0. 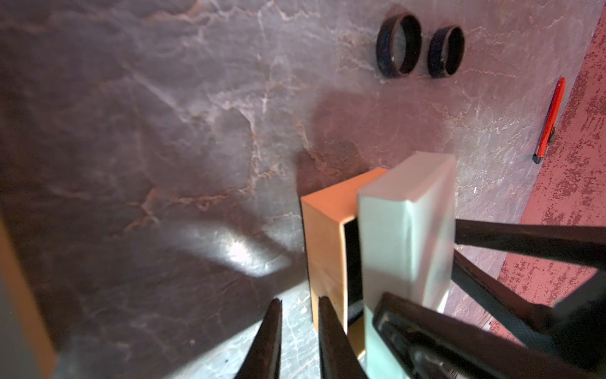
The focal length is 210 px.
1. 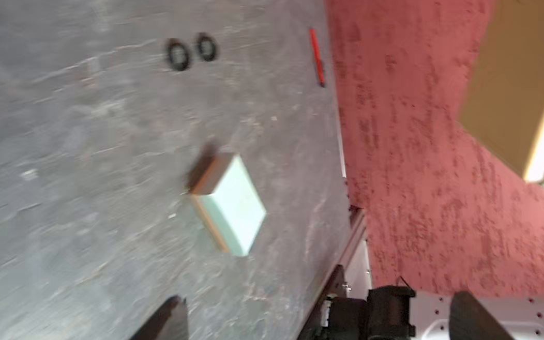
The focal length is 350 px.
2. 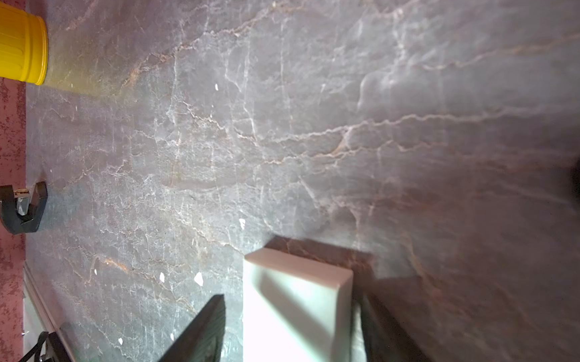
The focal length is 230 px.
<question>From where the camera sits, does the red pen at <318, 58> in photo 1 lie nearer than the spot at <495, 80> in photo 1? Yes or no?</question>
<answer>no</answer>
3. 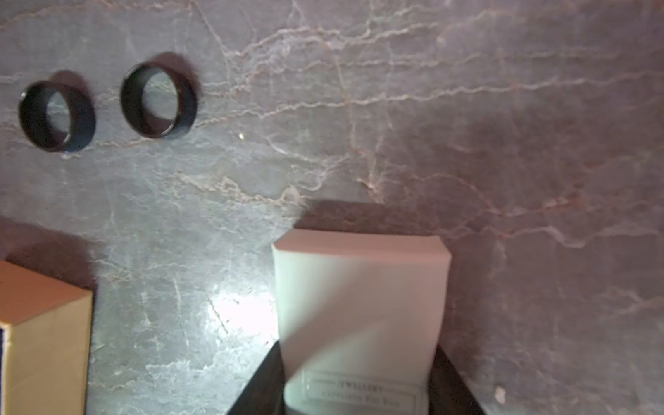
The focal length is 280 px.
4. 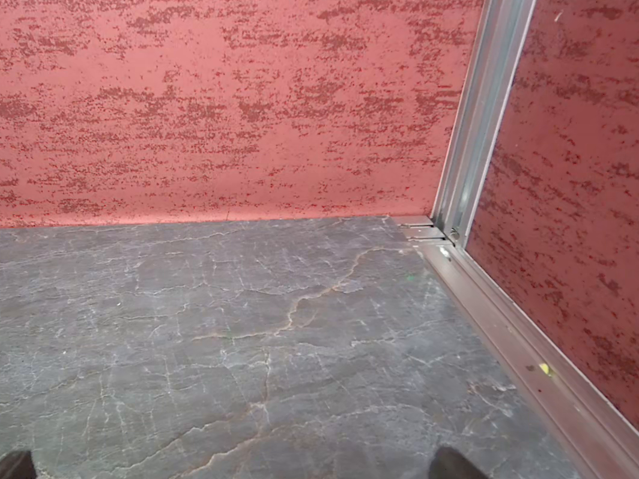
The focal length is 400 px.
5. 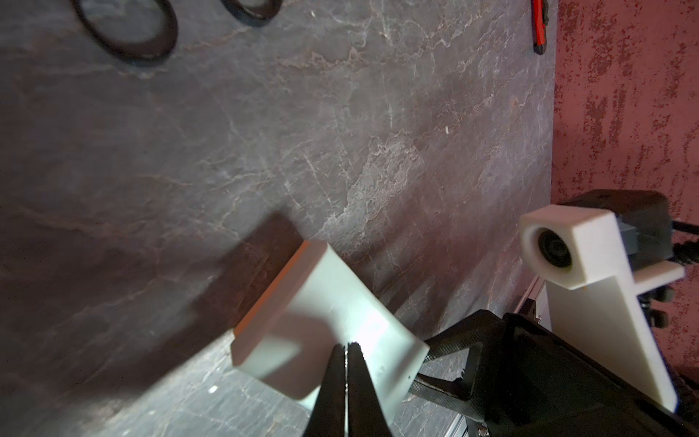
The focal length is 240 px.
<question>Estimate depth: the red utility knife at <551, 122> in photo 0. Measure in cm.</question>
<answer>Roughly 28.2 centimeters.</answer>
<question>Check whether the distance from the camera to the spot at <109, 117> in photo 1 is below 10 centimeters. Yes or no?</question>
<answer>no</answer>
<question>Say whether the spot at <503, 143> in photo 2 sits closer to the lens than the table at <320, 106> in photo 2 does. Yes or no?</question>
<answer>yes</answer>
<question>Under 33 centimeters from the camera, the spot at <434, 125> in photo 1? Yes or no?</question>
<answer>no</answer>
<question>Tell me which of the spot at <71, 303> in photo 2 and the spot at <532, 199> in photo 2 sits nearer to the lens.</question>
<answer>The spot at <532, 199> in photo 2 is in front.</answer>
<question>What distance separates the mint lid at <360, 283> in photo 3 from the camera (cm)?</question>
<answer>Somewhere near 7.8 centimeters.</answer>
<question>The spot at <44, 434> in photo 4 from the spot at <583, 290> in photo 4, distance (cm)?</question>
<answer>Best guess: 43.4 centimeters.</answer>
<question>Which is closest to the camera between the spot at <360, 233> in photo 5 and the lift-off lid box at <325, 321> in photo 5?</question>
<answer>The lift-off lid box at <325, 321> in photo 5 is closest.</answer>
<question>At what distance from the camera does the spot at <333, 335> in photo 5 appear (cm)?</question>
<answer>Estimated at 9.8 centimeters.</answer>
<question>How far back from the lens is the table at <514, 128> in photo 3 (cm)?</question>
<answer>It's 8.1 centimeters away.</answer>
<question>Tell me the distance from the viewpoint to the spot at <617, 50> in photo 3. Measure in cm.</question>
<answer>I'd estimate 7.3 centimeters.</answer>
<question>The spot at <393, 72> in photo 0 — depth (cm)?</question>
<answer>Estimated at 9.4 centimeters.</answer>
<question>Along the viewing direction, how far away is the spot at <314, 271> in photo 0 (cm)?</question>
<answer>I'd estimate 9.8 centimeters.</answer>
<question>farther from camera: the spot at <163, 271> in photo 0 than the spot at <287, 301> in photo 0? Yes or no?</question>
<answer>no</answer>
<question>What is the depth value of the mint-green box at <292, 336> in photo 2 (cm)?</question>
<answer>Its depth is about 9.6 centimeters.</answer>
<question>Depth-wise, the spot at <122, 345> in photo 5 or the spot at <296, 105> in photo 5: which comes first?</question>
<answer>Looks like the spot at <122, 345> in photo 5.</answer>
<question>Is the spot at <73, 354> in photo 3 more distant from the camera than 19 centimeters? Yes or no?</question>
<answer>no</answer>
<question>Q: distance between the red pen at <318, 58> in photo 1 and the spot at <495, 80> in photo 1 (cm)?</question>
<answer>Roughly 49.3 centimeters.</answer>
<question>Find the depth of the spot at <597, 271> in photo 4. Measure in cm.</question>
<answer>Somewhere near 39.1 centimeters.</answer>
